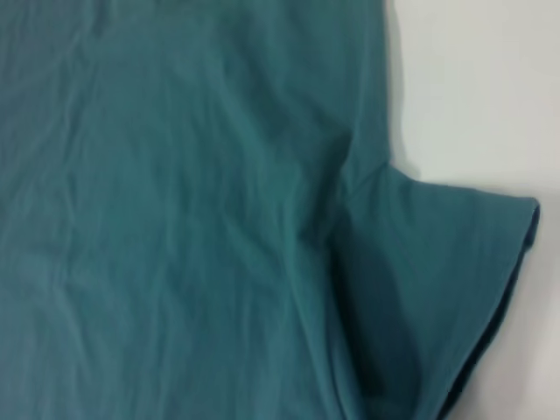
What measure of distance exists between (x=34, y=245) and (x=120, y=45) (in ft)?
0.540

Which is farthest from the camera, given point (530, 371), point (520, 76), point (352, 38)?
point (352, 38)

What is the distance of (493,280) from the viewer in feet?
0.722

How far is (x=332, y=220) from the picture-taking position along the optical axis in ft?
0.853

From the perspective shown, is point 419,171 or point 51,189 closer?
point 419,171

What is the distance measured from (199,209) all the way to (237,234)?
0.035 meters

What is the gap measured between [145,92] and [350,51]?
0.517 ft

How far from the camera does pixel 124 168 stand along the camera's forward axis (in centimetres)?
36.0

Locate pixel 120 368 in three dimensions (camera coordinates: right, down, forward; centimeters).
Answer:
(-9.4, 8.9, 30.3)

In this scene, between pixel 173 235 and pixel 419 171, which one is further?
pixel 173 235

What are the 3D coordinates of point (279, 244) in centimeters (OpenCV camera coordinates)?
(-0.3, 1.7, 27.3)

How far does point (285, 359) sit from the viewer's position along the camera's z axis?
0.250m

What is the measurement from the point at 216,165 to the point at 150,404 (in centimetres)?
13.8

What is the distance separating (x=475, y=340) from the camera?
217mm

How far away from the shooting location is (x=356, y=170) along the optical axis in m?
0.265

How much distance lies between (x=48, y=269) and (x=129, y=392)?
0.387 ft

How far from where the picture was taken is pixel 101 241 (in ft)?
1.134

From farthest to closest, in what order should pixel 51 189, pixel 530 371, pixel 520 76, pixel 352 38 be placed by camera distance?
pixel 51 189 → pixel 352 38 → pixel 520 76 → pixel 530 371

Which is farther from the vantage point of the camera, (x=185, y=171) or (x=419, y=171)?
(x=185, y=171)

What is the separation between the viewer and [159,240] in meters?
0.321

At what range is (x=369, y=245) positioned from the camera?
249mm

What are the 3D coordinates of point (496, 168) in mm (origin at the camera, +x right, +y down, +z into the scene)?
(93, -19, 237)

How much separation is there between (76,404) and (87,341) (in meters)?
0.036
